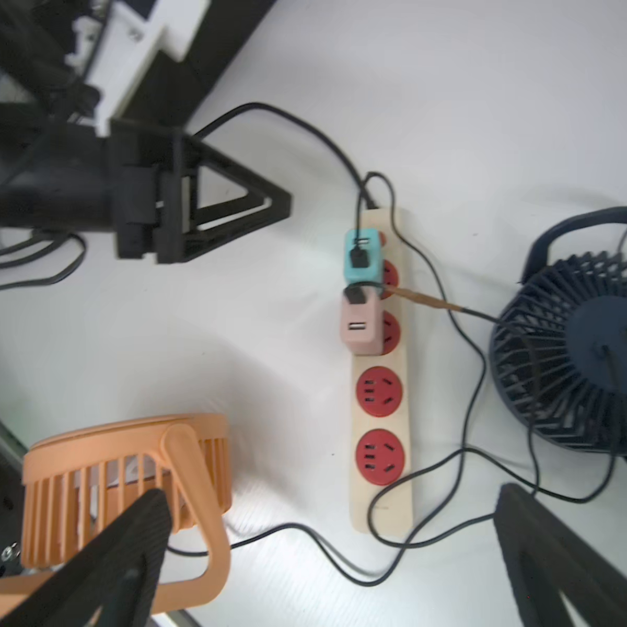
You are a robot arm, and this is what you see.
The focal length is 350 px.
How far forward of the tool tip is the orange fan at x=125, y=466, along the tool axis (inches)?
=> about 3.6 in
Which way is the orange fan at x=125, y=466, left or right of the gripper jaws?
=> left
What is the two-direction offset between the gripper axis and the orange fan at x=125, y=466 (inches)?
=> 5.1 in left and 3.6 in down
